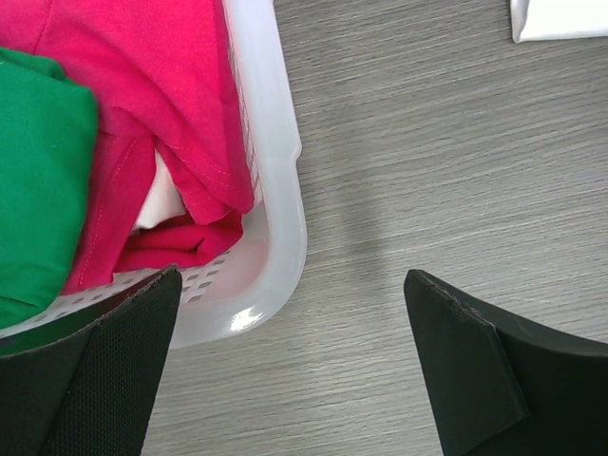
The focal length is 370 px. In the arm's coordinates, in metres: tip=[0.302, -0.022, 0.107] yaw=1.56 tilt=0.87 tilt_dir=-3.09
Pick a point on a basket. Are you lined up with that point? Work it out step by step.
Basket: pixel (231, 294)
Where the gripper would land if lowered vertically: (296, 275)
Gap right in the image ≈ -0.025 m
Gap up in the image ≈ -0.007 m
Image right, in the arm's axes = (cos(yaw), sin(yaw)) = (cos(1.56), sin(1.56)) = (0.011, 1.000)
Image up, in the arm's axes = (-sin(yaw), cos(yaw)) = (-1.000, 0.011)
Move = gap right × image right + gap up × image up = -0.025 × (0.011, 1.000) + (-0.007) × (-1.000, 0.011) = (0.007, -0.025) m
New position = tip + move = (0.302, -0.022) + (0.007, -0.025) = (0.309, -0.047) m
Distance to move = √(0.007² + (-0.025)²) = 0.026 m
Lined up (within 0.02 m)? 0.026 ≥ 0.02, so no
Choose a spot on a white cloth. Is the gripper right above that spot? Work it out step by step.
White cloth: pixel (537, 19)
Where the gripper would land if lowered vertically: (296, 275)
Gap right in the image ≈ 0.135 m
Gap up in the image ≈ 0.141 m
Image right, in the arm's axes = (cos(yaw), sin(yaw)) = (cos(1.56), sin(1.56)) = (0.011, 1.000)
Image up, in the arm's axes = (-sin(yaw), cos(yaw)) = (-1.000, 0.011)
Move = gap right × image right + gap up × image up = 0.135 × (0.011, 1.000) + 0.141 × (-1.000, 0.011) = (-0.140, 0.137) m
New position = tip + move = (0.302, -0.022) + (-0.140, 0.137) = (0.162, 0.115) m
Distance to move = √((-0.140)² + 0.137²) = 0.196 m
Lined up (within 0.02 m)? 0.196 ≥ 0.02, so no
